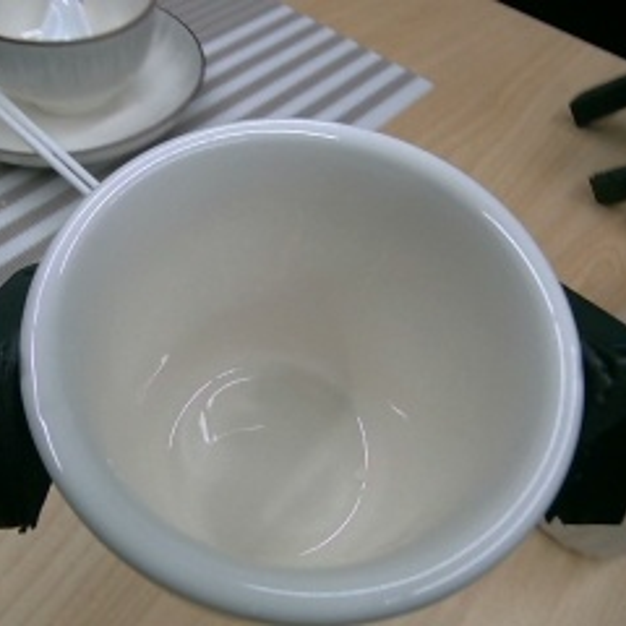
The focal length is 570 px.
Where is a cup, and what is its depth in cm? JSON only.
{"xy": [301, 358], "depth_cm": 11.8}
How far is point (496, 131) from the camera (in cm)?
40.2
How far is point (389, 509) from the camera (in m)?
0.095
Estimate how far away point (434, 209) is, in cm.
9.2
